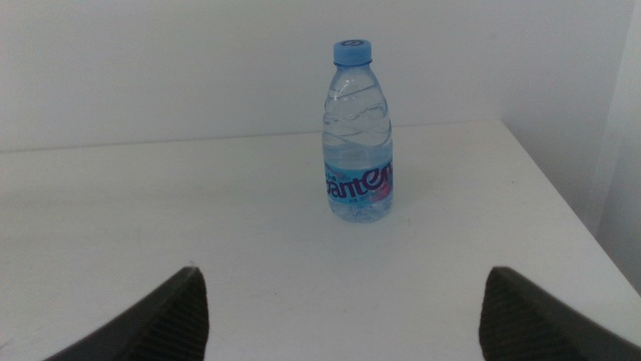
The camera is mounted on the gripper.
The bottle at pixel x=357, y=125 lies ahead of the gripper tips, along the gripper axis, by 28.1 centimeters.
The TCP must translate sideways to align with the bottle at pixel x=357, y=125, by 2.4 centimeters to the right.
